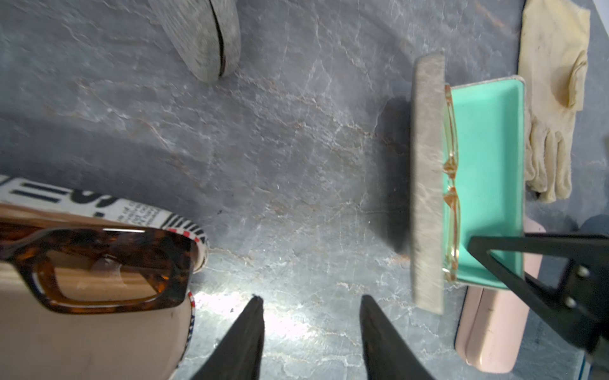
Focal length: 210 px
the cream glove at x=555, y=36 sideways correction	right: 32.3 centimetres
depth at the cream glove at x=555, y=36	27.6 centimetres
in-hand camera vertical offset from the gripper's centerline to the cream glove at x=555, y=36	up: 12.7 centimetres
